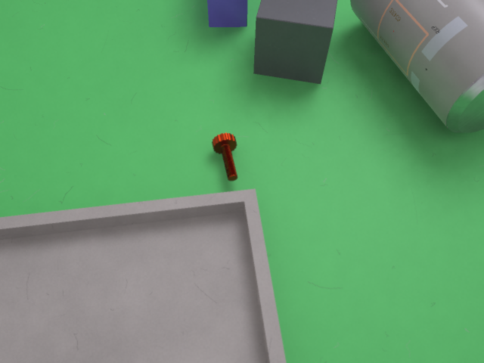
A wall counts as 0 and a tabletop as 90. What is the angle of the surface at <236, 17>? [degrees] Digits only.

0

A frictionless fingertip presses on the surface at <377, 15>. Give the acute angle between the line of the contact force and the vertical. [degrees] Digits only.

86

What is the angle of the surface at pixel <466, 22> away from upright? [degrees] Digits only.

62

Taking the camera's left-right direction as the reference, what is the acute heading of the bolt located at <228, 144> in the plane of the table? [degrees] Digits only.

78

